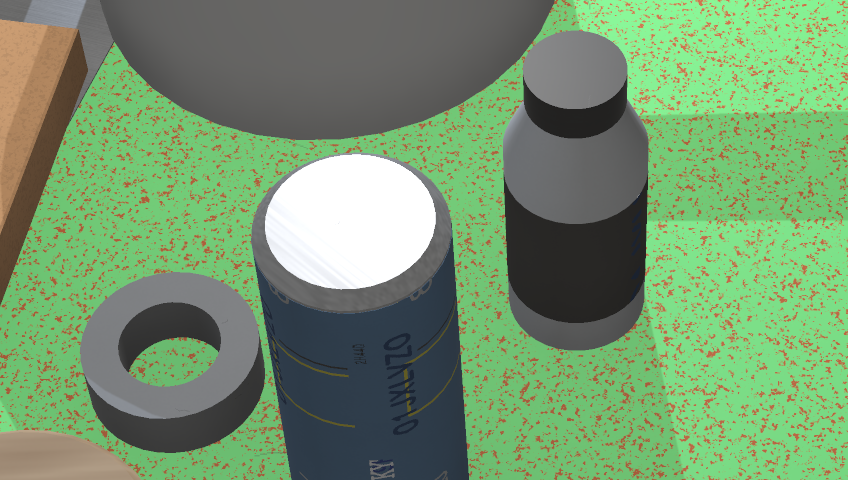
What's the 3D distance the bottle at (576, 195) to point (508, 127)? approx. 1.3 in
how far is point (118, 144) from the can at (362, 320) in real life approx. 9.0 in
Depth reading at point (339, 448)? approx. 28.2 in
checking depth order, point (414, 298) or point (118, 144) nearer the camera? point (414, 298)
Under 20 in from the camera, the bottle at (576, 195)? no
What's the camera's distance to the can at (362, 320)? approx. 26.2 in
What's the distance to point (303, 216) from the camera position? approx. 26.7 in
